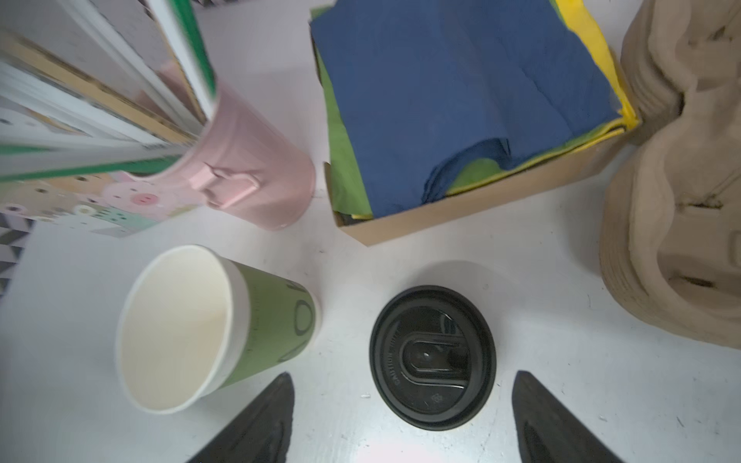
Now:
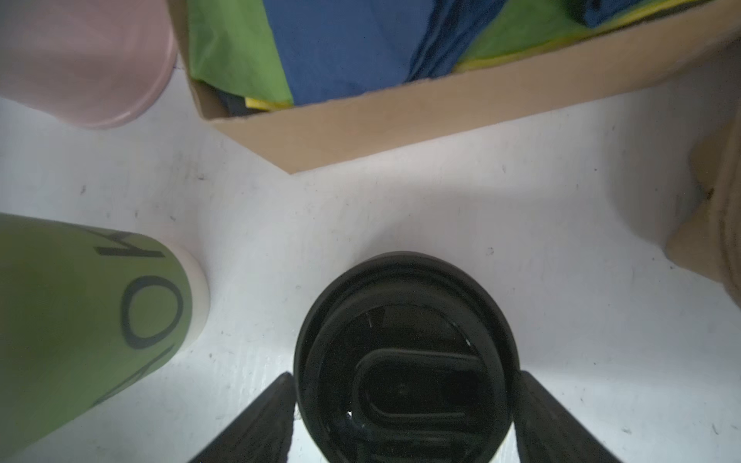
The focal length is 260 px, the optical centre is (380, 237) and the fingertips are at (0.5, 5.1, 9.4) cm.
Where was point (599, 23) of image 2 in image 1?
[514, 168]
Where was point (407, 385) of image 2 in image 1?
[428, 352]
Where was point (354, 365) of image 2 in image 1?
[400, 341]
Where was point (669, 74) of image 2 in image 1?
[588, 173]
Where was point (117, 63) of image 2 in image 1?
[292, 200]
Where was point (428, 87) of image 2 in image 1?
[432, 205]
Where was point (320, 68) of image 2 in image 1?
[384, 199]
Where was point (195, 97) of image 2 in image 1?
[335, 219]
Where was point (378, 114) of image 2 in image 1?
[409, 215]
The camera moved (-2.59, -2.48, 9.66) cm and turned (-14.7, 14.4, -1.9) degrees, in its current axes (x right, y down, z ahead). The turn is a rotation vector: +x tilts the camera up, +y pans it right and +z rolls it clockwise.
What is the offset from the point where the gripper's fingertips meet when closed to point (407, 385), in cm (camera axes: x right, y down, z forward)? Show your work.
Same point in image 1: (428, 352)
Lens distortion: small
Without the rotation = (428, 352) rotated by (14.7, -14.4, 1.9) degrees = (358, 278)
Parallax in y = 278 − 385 = -107 px
Pixels from centre = 278 − 237 = 41 px
Depth = (focal length × move down − pixels from centre × move ahead) / parallax = (260 × (-2.48) − 41 × 9.66) / (-107) = (-644.8 − 396.06) / (-107) = -1040.86 / (-107) = 9.7 cm
Right of the camera ≈ 1.0 cm
Down from the camera ≈ 5.1 cm
From the fingertips = (right, down, depth) − fingertips = (1.0, 5.1, 9.7) − (0.5, 5.1, 9.4) = (0.5, 0.0, 0.3) cm
Would closing now pinch that exact spot? yes
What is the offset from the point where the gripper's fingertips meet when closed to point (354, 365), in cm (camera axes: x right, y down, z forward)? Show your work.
Same point in image 1: (400, 341)
Lens distortion: small
Without the rotation = (400, 341) rotated by (14.7, -14.4, 1.9) degrees = (332, 269)
Parallax in y = 269 − 365 = -96 px
Pixels from centre = 269 − 237 = 32 px
Depth = (focal length × move down − pixels from centre × move ahead) / parallax = (260 × (-2.48) − 32 × 9.66) / (-96) = (-644.8 − 309.12) / (-96) = -953.92 / (-96) = 9.9 cm
Right of the camera ≈ -1.0 cm
Down from the camera ≈ 4.5 cm
From the fingertips = (right, down, depth) − fingertips = (-1.0, 4.5, 9.9) − (0.5, 5.1, 9.4) = (-1.5, -0.6, 0.5) cm
Would closing now pinch that exact spot? maybe
